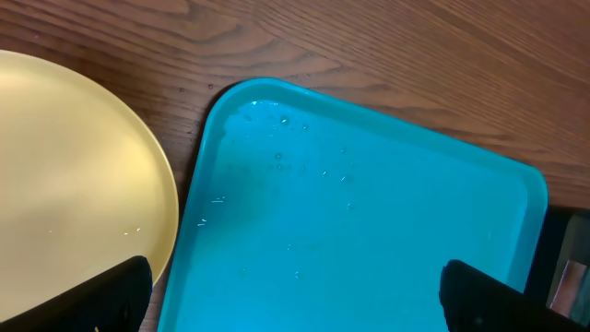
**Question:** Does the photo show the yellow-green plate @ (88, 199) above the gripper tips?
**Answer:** Yes

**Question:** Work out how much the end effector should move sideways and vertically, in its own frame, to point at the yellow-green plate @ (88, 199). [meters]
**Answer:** Left by 0.141 m, down by 0.037 m

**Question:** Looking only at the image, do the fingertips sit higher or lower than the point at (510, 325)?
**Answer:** Higher

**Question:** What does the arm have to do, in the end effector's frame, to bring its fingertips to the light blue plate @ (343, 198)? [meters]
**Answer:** Right by 0.044 m, down by 0.078 m, forward by 0.168 m

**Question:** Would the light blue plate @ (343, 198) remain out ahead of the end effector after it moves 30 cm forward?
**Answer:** No

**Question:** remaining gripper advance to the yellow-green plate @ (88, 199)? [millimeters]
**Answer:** 101 mm

